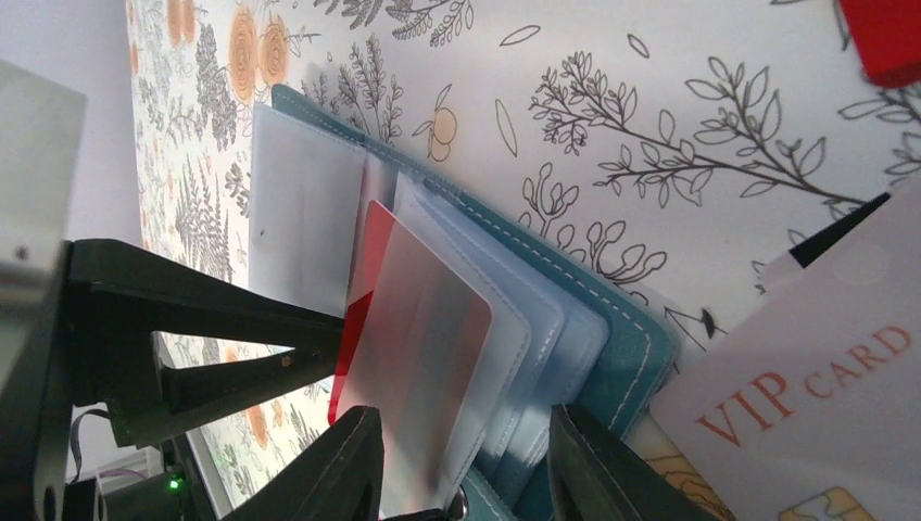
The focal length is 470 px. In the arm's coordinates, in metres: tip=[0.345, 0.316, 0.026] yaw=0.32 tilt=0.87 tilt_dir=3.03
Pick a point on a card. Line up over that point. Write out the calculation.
Card: at (787, 415)
Going straight down, the gripper lands at: (491, 422)
Offset right in the picture: about 0.049 m
Offset up in the picture: about 0.014 m
Picture right, in the arm's axes = (cos(yaw), sin(yaw)) = (cos(0.32), sin(0.32)) = (0.949, 0.315)
Picture up, in the arm's axes = (-sin(yaw), cos(yaw)) = (-0.315, 0.949)
Move = offset right * picture right + offset up * picture up = 0.049 * (0.949, 0.315) + 0.014 * (-0.315, 0.949) = (0.042, 0.029) m
Target = tip + move = (0.345, 0.316) + (0.042, 0.029) = (0.387, 0.345) m
Length of the move = sqrt(0.042^2 + 0.029^2) = 0.051 m
Lined up to begin with (within 0.02 m)? 0.051 >= 0.02, so no
